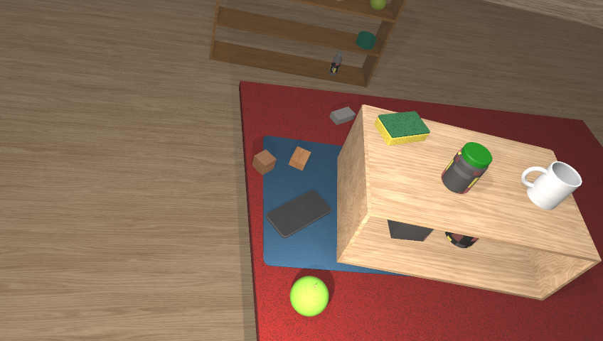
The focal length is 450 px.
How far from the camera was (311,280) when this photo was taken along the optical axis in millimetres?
854

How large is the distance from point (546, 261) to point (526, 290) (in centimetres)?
8.2

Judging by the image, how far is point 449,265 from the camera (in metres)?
1.03

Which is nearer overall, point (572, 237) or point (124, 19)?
point (572, 237)

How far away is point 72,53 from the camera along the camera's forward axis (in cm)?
218.0

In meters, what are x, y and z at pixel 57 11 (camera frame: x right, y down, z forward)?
(-1.267, -0.828, 2.357)

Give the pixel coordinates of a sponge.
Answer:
(401, 128)

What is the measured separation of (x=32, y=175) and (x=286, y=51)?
4.915 feet

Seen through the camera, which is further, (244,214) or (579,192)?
(244,214)

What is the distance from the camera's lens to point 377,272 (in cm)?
98.3

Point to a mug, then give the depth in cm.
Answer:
(551, 186), 93.3 cm

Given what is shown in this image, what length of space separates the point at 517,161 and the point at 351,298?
1.658 feet

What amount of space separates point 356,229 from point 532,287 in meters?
0.49

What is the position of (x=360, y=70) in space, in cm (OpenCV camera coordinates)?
(35.1, -59.0, 268.3)

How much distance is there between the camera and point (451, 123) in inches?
55.49

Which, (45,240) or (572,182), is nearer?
(572,182)

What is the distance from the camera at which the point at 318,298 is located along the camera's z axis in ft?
2.75

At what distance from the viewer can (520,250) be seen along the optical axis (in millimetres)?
1122

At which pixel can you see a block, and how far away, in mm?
(342, 115), 1270 mm

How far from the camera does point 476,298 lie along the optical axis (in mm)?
1006
